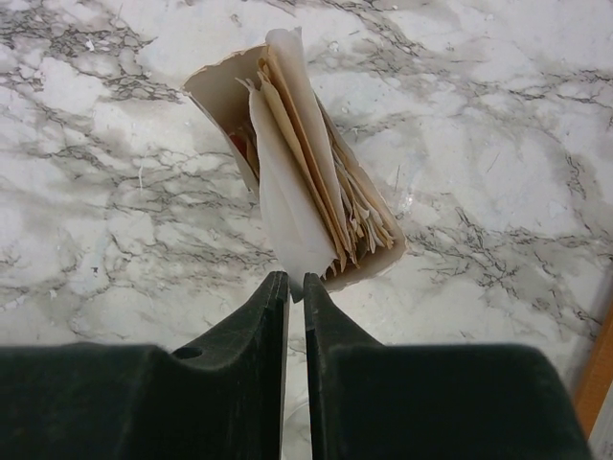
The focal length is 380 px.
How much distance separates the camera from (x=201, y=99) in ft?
0.63

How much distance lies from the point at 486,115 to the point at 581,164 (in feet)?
0.31

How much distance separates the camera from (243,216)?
332 millimetres

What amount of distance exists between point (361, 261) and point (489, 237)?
0.561 feet

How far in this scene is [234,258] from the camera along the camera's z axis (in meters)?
0.34

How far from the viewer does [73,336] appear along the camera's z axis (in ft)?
1.14

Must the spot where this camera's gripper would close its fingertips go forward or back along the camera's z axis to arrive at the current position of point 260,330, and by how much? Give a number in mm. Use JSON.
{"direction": "back", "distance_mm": 62}

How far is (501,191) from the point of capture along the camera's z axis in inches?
12.81

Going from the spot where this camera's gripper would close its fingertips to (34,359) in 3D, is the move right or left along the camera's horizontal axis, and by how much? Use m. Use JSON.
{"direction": "left", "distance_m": 0.018}

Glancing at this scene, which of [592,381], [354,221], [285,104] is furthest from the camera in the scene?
[592,381]

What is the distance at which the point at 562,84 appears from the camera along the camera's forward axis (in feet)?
1.04

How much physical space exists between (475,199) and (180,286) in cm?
27.3

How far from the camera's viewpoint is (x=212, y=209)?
1.088 ft

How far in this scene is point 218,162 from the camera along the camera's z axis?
0.33 metres

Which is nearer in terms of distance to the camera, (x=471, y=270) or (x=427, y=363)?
(x=427, y=363)

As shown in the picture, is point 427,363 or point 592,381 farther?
point 592,381

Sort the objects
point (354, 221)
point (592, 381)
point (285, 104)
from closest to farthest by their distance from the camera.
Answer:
point (285, 104) < point (354, 221) < point (592, 381)

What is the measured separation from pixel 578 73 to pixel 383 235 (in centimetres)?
25.4

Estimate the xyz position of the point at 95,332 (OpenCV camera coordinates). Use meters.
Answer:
(-0.199, 0.092, 0.345)

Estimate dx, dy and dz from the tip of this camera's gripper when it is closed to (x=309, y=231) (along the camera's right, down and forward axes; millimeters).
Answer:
(6, -20, 34)

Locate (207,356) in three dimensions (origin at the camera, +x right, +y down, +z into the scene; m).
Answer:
(-0.019, 0.023, 0.069)

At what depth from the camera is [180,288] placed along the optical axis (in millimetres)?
339

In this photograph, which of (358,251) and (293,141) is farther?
(358,251)

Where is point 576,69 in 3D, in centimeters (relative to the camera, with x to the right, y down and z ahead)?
(22.6, -13.8, 31.5)

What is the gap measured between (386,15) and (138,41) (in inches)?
8.37

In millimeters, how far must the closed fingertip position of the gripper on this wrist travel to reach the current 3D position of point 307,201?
47

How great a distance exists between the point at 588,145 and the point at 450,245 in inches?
5.74
